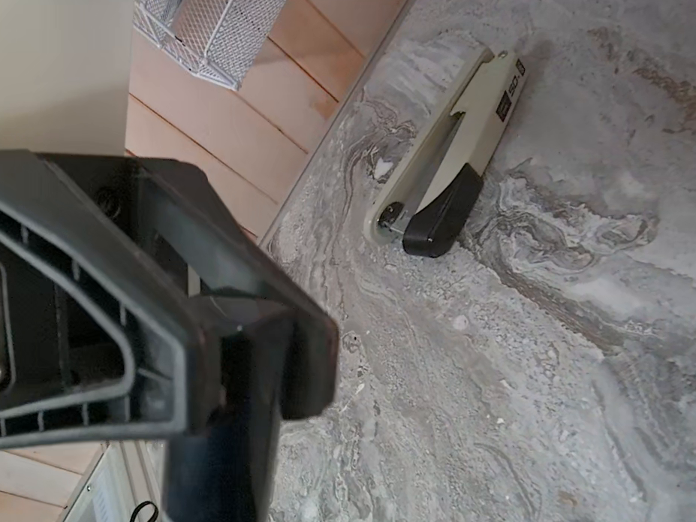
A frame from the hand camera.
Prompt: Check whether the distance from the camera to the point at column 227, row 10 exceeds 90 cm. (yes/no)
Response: no

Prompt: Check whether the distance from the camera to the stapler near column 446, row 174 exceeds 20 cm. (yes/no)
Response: yes

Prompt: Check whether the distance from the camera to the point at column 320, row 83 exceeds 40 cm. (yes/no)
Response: yes

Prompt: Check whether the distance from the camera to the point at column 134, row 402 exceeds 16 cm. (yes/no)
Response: no

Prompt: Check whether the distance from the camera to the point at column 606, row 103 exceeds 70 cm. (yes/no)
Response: no

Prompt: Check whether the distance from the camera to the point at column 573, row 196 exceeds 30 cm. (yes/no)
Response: yes

